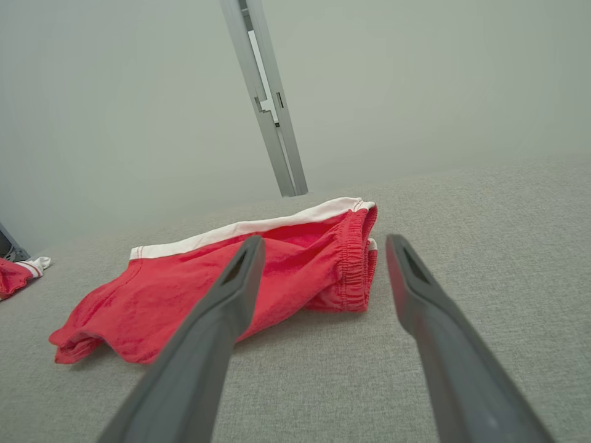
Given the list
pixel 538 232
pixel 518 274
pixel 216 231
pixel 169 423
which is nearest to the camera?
pixel 169 423

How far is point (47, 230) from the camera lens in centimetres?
101.5

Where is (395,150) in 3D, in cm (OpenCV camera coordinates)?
(24.6, -17.4, 72.9)

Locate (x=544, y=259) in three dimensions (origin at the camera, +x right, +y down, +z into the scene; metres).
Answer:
(0.216, 0.033, 0.248)

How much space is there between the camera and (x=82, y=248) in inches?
21.28

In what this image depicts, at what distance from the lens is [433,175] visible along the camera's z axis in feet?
1.485

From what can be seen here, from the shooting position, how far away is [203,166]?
0.824 metres

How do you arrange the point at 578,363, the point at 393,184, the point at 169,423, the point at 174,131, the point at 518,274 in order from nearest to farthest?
the point at 169,423 < the point at 578,363 < the point at 518,274 < the point at 393,184 < the point at 174,131

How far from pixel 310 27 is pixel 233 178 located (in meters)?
0.405

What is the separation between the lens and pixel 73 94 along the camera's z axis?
0.774m

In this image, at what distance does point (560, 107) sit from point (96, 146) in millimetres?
1142

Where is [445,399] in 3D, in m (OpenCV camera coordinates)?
(0.032, 0.038, 0.062)

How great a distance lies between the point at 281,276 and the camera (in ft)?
0.852

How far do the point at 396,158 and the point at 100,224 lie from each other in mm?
901

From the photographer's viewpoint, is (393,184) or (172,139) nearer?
(393,184)

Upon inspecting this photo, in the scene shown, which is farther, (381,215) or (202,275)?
(381,215)

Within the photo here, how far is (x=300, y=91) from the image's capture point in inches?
27.46

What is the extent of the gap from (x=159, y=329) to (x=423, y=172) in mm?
684

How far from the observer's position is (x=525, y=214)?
305 millimetres

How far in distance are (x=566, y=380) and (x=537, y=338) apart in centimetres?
3.0

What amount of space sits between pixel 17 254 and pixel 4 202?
205 mm

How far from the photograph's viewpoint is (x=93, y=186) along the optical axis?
904 mm

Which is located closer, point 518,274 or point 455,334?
point 455,334
